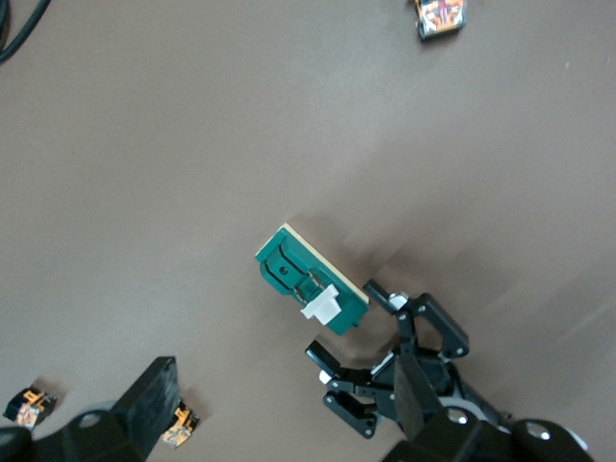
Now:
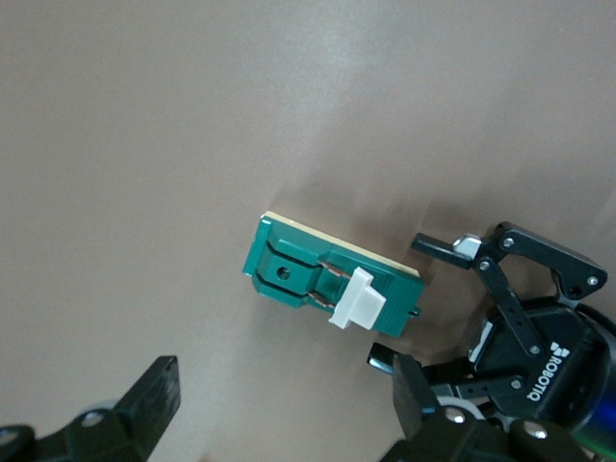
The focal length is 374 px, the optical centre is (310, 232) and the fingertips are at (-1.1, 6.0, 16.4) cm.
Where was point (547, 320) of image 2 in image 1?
[426, 365]
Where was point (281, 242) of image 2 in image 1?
[289, 251]
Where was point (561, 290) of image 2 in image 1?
[441, 349]
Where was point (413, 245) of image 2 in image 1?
[364, 287]
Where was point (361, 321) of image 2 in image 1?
[321, 318]
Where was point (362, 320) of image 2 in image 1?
[321, 318]
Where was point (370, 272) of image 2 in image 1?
[337, 290]
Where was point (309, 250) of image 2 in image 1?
[305, 262]
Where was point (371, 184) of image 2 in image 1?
[360, 231]
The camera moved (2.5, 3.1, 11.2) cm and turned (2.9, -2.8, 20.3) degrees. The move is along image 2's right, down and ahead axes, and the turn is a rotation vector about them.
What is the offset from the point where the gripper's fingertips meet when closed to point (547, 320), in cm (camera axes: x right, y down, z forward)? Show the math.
Same point in image 1: (426, 365)
Lens distortion: small
Corrected for the turn = (426, 365) rotated by (-2.9, 2.8, -20.3) degrees = (492, 335)
Disparity in x = 492 - 547 = -55 px
Pixels from centre = 492 - 310 = 182 px
Depth = (focal length * move right - pixels from centre * move ahead) / disparity = (374 * 2.5 - 182 * 11.2) / (-55) = (935 - 2038.4) / (-55) = -1103.4 / (-55) = 20.1 cm
Right of the camera ≈ 12.9 cm
Down from the camera ≈ 4.8 cm
Offset = (right, down, depth) - fingertips = (12.9, 4.8, 20.1) - (-1.1, 6.0, 16.4) = (14.0, -1.2, 3.7) cm
Between the fingers? no
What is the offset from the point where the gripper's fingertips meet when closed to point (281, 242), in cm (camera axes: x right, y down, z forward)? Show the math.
Same point in image 1: (289, 251)
Lens distortion: small
Corrected for the turn = (289, 251) rotated by (-2.9, 2.8, -20.3) degrees = (318, 273)
Disparity in x = 318 - 281 = 37 px
Pixels from centre = 318 - 310 = 8 px
Depth = (focal length * move right - pixels from centre * move ahead) / disparity = (374 * 2.5 - 8 * 11.2) / 37 = (935 - 89.6) / 37 = 845.4 / 37 = 22.8 cm
Right of the camera = (x - centre x) * depth / focal length = (281 - 310) * 22.8 / 374 = -1.8 cm
Down from the camera = (y - centre y) * depth / focal length = (242 - 232) * 22.8 / 374 = 0.6 cm
Offset = (right, down, depth) - fingertips = (-1.8, 0.6, 22.8) - (-1.1, 6.0, 16.4) = (-0.7, -5.4, 6.4) cm
Between the fingers? no
